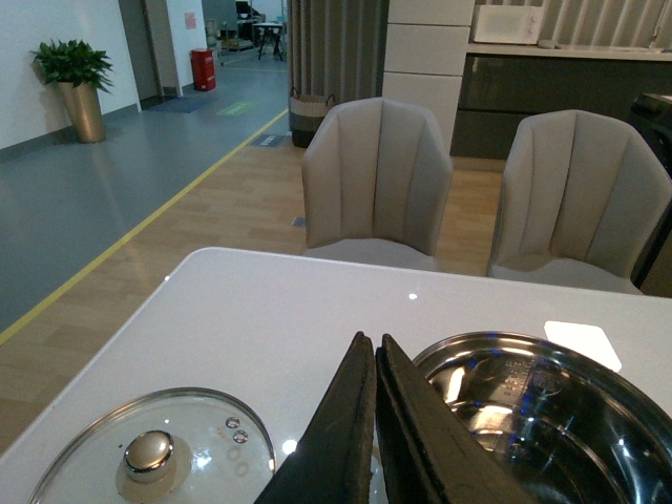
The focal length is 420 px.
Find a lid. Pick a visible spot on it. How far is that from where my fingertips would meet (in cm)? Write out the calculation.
Where the fingertips would meet: at (371, 346), depth ≈ 10.2 cm
Lid: at (179, 445), depth ≈ 41.8 cm
Ahead = object depth − fingertip depth = 41.8 − 10.2 = 31.6 cm
Right of the fingertips ≈ -16.6 cm
Down from the fingertips ≈ 16.7 cm
Total distance = √(ahead² + right² + down²) = √(31.6² + (-16.6)² + 16.7²) = 39.4 cm
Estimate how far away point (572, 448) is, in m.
0.404
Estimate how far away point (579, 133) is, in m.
1.223
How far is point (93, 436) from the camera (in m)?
0.484
